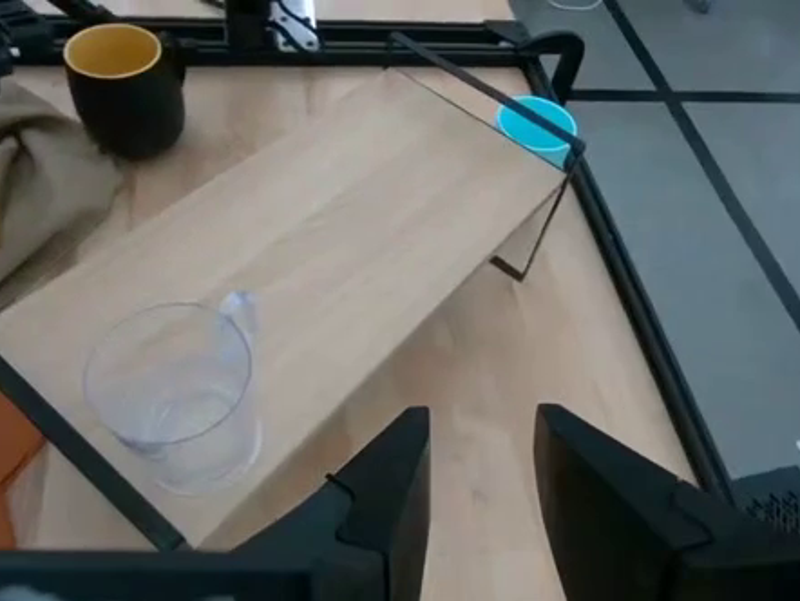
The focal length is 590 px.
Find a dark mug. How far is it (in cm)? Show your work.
Pixel: (123, 82)
Opposite edges: (73, 99), (182, 81)
Size in pixels = √((182 - 73)² + (99 - 81)²) = 110 px
Actual size ≈ 10.4 cm
Distance = focal length × actual size / size in pixels = 590 × 10.4 / 110 = 55.8 cm
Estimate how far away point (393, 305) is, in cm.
40.5
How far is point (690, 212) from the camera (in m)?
1.938
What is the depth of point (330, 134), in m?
0.487
